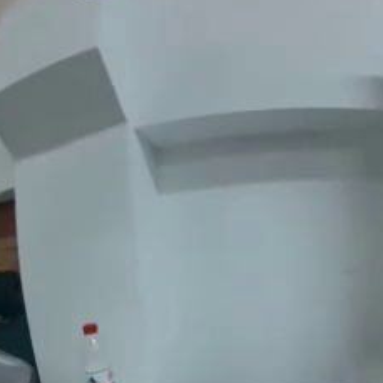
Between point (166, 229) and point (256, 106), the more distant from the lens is point (166, 229).
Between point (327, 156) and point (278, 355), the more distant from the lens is point (327, 156).
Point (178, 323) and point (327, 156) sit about 27.0 inches from each other.
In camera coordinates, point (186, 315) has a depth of 27.3 inches.
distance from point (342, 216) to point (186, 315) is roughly 22.0 inches
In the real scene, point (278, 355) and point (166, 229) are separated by 20.4 inches, point to point.
